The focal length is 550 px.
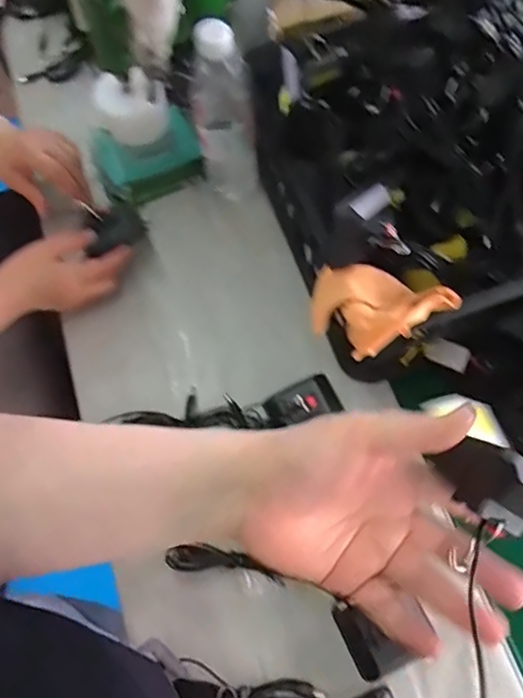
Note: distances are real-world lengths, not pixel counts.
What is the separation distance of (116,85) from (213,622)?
2.004ft

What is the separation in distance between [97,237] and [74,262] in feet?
0.17

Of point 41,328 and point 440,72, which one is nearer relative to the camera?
point 440,72

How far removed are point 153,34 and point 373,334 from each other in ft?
1.14

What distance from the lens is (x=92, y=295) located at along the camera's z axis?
65.1 centimetres

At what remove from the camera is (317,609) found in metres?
0.53

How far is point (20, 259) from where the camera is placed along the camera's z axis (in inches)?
23.98

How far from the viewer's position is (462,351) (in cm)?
57.5

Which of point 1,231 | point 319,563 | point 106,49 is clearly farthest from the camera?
point 1,231

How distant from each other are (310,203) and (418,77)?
0.509 ft

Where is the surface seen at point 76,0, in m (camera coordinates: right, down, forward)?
(-0.190, -0.356, 0.564)

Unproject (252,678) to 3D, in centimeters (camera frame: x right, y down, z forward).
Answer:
(-0.8, 31.0, 51.9)

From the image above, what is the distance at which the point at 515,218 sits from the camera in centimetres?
52.4

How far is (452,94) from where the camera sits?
533 millimetres

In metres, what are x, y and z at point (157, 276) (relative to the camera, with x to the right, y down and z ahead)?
(-0.126, -0.087, 0.664)

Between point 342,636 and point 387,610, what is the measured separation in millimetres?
288

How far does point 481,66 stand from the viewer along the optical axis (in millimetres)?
524

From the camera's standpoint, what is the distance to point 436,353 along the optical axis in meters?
0.59

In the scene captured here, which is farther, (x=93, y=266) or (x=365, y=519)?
(x=93, y=266)

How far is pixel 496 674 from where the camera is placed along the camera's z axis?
50.6 centimetres

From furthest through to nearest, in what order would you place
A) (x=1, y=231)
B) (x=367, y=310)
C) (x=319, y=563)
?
1. (x=1, y=231)
2. (x=367, y=310)
3. (x=319, y=563)

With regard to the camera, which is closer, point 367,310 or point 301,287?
point 367,310

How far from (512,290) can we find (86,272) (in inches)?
17.71
